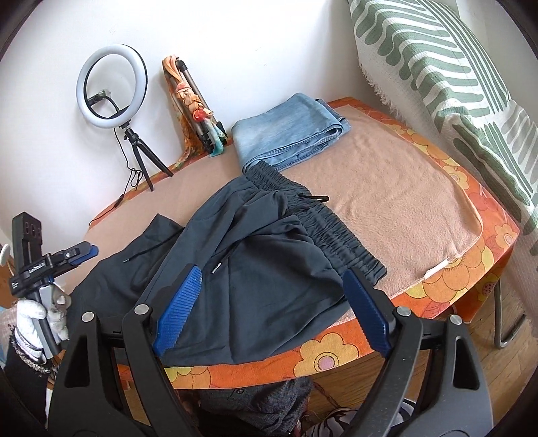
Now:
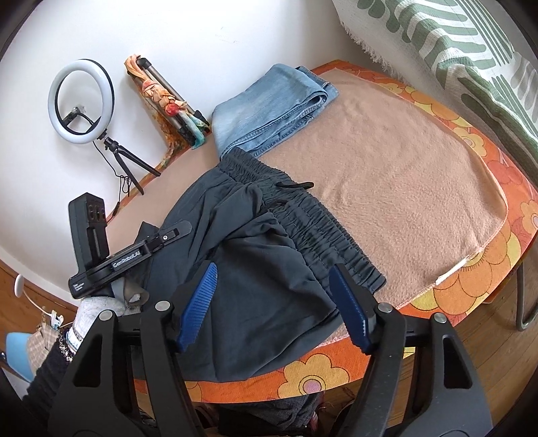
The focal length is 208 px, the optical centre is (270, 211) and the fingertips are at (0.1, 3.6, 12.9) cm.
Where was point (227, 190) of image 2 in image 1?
[250, 195]
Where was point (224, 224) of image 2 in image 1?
[254, 221]
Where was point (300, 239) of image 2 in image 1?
[319, 239]
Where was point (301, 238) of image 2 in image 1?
[319, 238]
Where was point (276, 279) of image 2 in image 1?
[297, 269]
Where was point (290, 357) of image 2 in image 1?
[306, 336]
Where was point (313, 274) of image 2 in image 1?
[331, 264]
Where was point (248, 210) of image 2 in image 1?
[275, 212]
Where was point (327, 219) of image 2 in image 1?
[341, 225]
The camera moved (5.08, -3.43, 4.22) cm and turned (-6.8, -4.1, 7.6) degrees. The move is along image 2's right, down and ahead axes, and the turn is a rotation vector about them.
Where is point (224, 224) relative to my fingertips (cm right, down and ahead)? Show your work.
In image 1: (254, 221)
Lens distortion: small
Without the rotation = (254, 221) rotated by (6.8, 4.1, -7.6) degrees = (269, 197)
Disparity in x = 269 - 224 = 45 px
Pixels from centre = 269 - 270 = -1 px
Depth = (focal length × move right - pixels from centre × move ahead) / disparity = (208 × 5.08 - (-1) × 4.22) / 45 = (1056.64 - (-4.22)) / 45 = 1060.86 / 45 = 23.6 cm
Right of the camera = (x - centre x) × depth / focal length = (224 - 270) × 23.6 / 208 = -5.2 cm
Down from the camera = (y - centre y) × depth / focal length = (224 - 211) × 23.6 / 208 = 1.5 cm
Offset = (right, down, depth) - fingertips = (-5.2, 1.5, 23.6) - (0.1, 3.6, 12.9) = (-5.3, -2.1, 10.7) cm
Would closing now pinch that exact spot? no
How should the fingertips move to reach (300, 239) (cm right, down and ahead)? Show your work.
In image 1: (319, 239)
Lens distortion: small
Without the rotation = (319, 239) rotated by (6.8, 4.1, -7.6) degrees = (336, 207)
Disparity in x = 336 - 300 = 36 px
Pixels from centre = 336 - 270 = 66 px
Depth = (focal length × move right - pixels from centre × move ahead) / disparity = (208 × 5.08 - 66 × 4.22) / 36 = (1056.64 - 278.52) / 36 = 778.12 / 36 = 21.6 cm
Right of the camera = (x - centre x) × depth / focal length = (300 - 270) × 21.6 / 208 = 3.1 cm
Down from the camera = (y - centre y) × depth / focal length = (239 - 211) × 21.6 / 208 = 2.9 cm
Offset = (right, down, depth) - fingertips = (3.1, 2.9, 21.6) - (0.1, 3.6, 12.9) = (3.0, -0.7, 8.7) cm
Would closing now pinch that exact spot? no
